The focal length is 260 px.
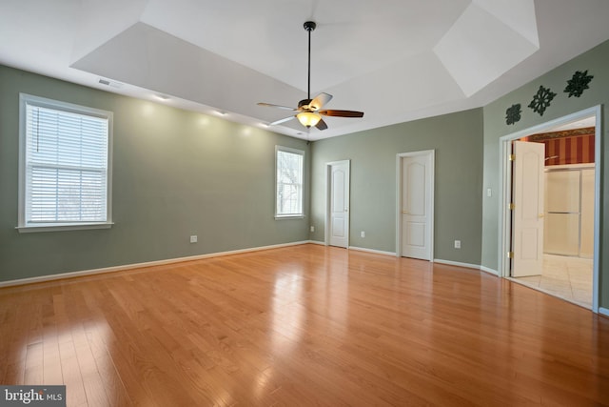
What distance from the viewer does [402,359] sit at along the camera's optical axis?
6.51 feet

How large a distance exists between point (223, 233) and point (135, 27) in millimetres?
3691

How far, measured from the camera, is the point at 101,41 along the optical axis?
313 centimetres

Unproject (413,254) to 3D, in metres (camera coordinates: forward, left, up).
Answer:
(5.61, -2.32, -1.07)

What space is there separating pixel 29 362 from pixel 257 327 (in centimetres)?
165

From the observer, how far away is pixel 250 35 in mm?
3301

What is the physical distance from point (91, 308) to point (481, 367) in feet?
12.2

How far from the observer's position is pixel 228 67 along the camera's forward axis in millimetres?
4012

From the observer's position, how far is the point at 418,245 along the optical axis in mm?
5551

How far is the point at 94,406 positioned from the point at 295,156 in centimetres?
625

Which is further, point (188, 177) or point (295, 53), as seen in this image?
point (188, 177)

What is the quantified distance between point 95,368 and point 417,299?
3173 millimetres

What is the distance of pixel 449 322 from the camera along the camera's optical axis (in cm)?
261

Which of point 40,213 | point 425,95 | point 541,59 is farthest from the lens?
point 425,95

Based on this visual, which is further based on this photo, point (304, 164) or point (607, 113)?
point (304, 164)

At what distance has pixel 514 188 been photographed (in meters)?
4.15

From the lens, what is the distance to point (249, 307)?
2953 millimetres

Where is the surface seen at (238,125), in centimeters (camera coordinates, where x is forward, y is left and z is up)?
(582, 146, 172)

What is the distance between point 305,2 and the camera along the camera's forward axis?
8.97ft

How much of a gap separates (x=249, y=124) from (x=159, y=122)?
1854 mm

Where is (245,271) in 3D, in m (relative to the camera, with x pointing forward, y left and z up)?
(4.45, 1.01, -1.14)

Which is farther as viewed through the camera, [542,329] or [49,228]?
[49,228]

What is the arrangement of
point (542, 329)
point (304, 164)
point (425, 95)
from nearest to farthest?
point (542, 329) < point (425, 95) < point (304, 164)
